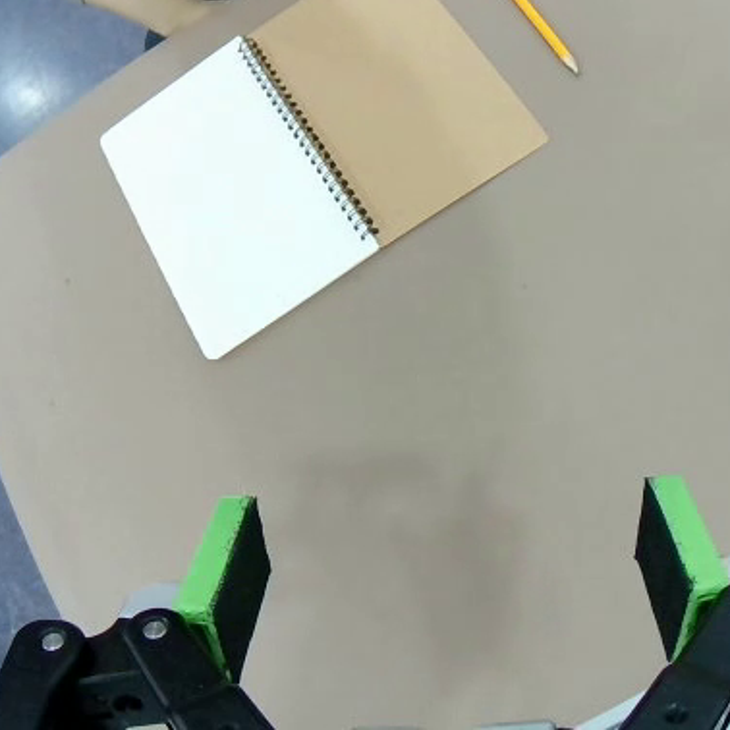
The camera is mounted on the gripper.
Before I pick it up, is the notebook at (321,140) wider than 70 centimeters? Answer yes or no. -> no
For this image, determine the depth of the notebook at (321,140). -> About 49.0 centimeters from the camera.
